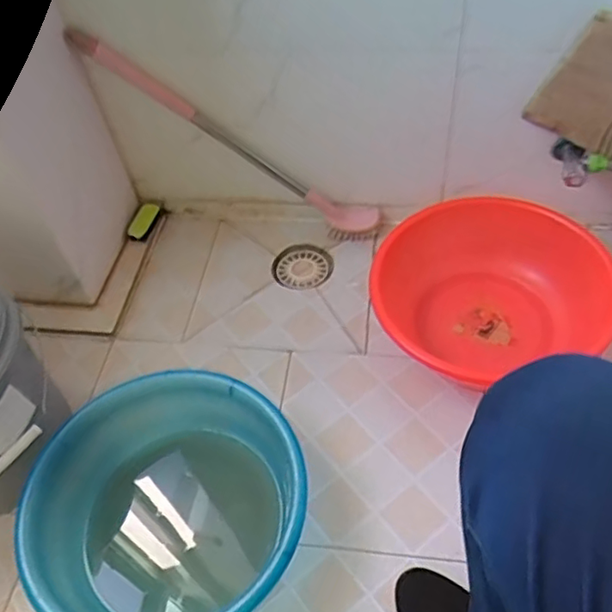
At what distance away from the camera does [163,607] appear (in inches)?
94.90

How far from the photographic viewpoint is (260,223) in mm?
1076

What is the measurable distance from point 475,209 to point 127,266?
1.918 ft

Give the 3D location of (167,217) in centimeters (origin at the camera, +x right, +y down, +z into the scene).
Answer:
(-25.7, -16.3, 111.4)

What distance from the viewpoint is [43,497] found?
2.387 feet

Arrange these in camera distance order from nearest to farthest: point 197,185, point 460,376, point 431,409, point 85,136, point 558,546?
point 558,546 < point 460,376 < point 431,409 < point 85,136 < point 197,185

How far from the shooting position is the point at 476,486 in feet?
1.301

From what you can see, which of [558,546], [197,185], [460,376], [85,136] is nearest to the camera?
[558,546]

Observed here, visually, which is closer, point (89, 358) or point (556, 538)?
point (556, 538)

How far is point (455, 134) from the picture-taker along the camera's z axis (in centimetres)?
98.1

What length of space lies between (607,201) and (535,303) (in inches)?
8.38

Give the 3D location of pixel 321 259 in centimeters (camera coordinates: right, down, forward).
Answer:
(2.6, -8.2, 105.0)

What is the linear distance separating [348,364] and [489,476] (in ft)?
1.753

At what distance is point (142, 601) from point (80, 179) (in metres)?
1.887

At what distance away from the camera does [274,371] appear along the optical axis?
931 mm

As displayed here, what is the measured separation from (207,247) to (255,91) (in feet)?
1.008

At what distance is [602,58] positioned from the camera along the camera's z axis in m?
0.713

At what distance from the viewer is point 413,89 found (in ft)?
3.244

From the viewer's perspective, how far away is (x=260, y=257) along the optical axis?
104.8cm

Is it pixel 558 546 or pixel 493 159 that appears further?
pixel 493 159

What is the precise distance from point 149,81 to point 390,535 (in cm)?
71.9

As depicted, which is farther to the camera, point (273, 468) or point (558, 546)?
point (273, 468)

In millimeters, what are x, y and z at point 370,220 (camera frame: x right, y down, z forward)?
(111, -147, 1031)
